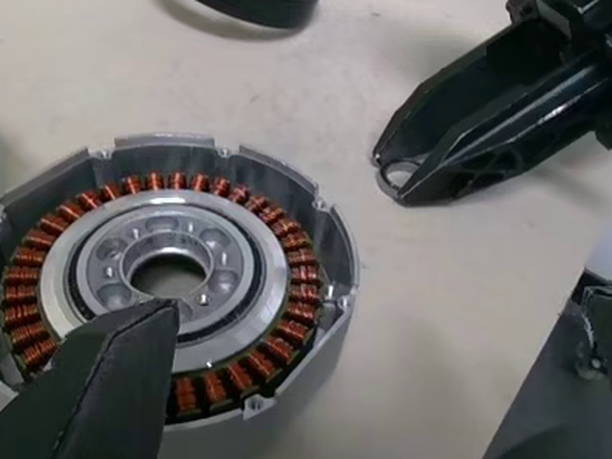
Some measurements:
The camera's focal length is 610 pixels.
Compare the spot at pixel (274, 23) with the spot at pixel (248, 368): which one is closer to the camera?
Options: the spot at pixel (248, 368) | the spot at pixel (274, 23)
the spot at pixel (248, 368)
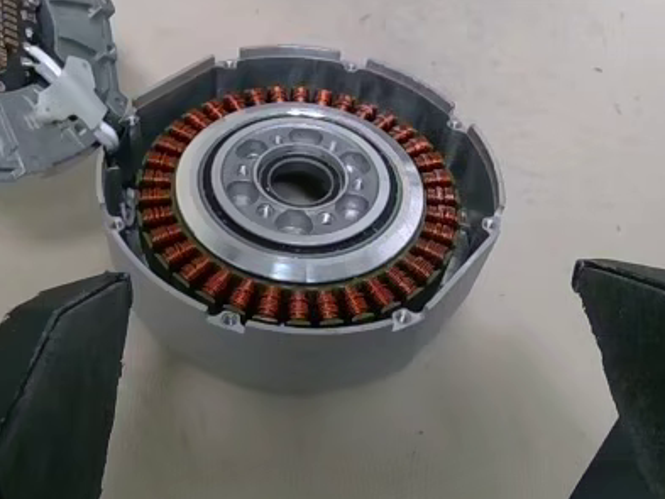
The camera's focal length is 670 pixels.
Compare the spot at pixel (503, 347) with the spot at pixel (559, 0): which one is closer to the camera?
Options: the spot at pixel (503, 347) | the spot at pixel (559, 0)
the spot at pixel (503, 347)
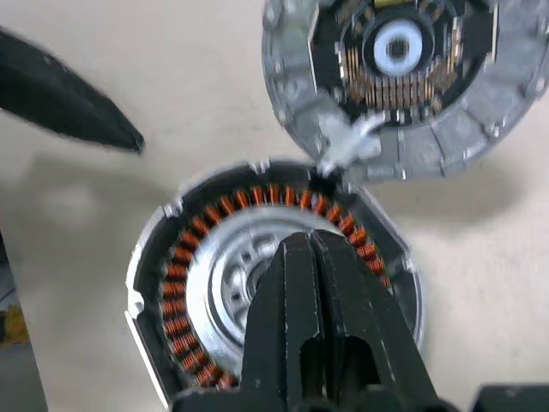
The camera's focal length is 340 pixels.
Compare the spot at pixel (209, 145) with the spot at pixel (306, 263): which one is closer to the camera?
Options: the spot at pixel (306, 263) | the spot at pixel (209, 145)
the spot at pixel (306, 263)
